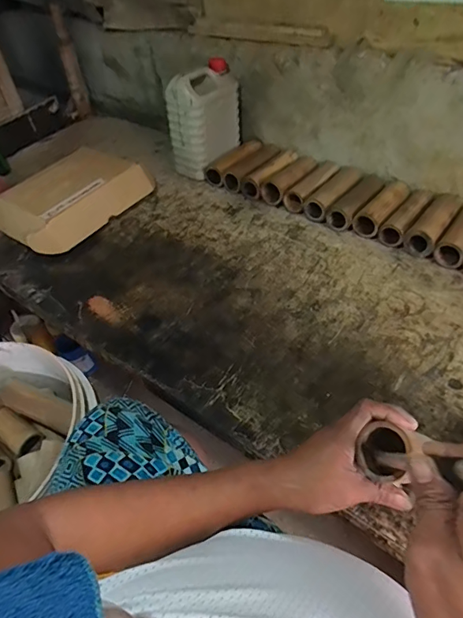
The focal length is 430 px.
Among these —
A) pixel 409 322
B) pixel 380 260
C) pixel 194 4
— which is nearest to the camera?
pixel 409 322

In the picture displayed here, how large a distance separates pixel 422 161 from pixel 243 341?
1.843 ft

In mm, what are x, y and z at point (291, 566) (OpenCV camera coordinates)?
(47, 203, 339)

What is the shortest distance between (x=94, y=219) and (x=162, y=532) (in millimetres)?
725

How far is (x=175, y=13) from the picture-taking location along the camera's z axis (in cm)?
111.2

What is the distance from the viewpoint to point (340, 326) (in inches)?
28.26

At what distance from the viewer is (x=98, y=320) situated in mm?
771

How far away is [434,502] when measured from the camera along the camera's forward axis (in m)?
0.259

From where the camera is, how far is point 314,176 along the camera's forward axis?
3.255 ft

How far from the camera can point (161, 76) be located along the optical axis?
1.217m

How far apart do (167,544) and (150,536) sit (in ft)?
0.058

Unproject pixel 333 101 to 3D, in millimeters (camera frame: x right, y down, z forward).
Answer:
(227, -460, 952)

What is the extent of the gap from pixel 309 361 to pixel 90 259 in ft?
1.694

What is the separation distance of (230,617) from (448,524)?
0.494 ft

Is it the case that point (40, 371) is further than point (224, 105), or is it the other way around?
point (224, 105)

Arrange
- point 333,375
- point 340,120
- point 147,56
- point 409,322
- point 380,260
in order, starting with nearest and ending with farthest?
point 333,375, point 409,322, point 380,260, point 340,120, point 147,56

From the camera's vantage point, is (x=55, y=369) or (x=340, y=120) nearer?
(x=55, y=369)

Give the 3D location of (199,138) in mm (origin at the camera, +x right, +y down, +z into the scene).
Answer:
(-75, -400, 1006)

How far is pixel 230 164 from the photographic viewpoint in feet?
3.455

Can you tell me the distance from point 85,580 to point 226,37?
3.722 feet

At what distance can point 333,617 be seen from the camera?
289 mm

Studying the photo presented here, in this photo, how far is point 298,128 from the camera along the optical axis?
40.91 inches
